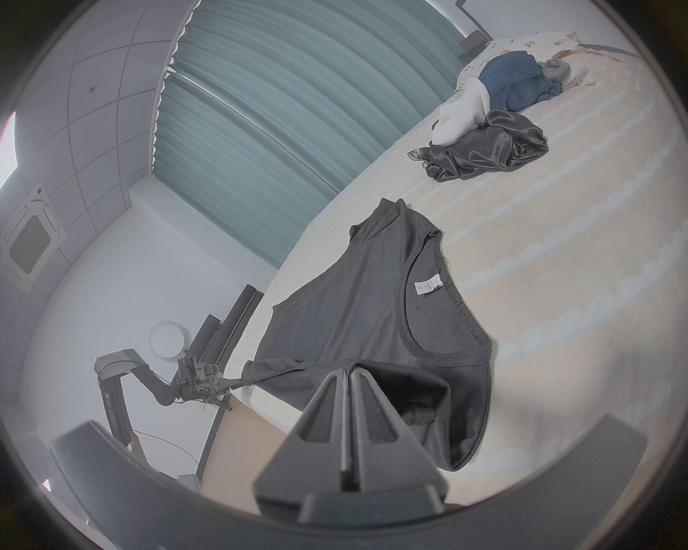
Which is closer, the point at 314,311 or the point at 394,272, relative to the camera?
the point at 394,272

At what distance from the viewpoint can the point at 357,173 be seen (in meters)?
1.53

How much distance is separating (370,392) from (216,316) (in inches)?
105.18

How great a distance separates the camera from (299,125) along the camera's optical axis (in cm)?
129.5

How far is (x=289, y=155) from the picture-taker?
150.4 cm

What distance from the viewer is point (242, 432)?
47.59 inches

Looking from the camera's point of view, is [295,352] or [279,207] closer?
[295,352]

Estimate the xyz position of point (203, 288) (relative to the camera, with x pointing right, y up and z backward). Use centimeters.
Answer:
(-184.2, -17.3, -208.9)

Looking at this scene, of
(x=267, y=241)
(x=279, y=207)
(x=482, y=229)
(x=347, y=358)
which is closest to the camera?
(x=482, y=229)

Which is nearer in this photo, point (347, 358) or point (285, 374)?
point (347, 358)

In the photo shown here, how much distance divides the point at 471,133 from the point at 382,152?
4.467 feet

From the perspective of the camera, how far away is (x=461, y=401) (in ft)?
0.35

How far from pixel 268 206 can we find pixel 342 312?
2.04 metres

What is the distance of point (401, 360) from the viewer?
0.17 m

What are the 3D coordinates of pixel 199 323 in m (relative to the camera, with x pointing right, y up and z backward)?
(-1.839, -0.619, -1.961)

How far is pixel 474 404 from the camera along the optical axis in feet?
0.33

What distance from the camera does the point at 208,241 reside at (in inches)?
87.54

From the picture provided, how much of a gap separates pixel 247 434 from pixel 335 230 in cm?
174.6

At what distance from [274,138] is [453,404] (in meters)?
2.00

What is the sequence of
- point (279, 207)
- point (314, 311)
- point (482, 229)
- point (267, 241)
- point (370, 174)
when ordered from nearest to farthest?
point (482, 229) < point (314, 311) < point (370, 174) < point (279, 207) < point (267, 241)

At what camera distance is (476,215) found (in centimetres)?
20.4

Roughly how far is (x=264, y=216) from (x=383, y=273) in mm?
2190

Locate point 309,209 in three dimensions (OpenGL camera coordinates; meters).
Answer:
(-0.368, 0.701, -1.919)
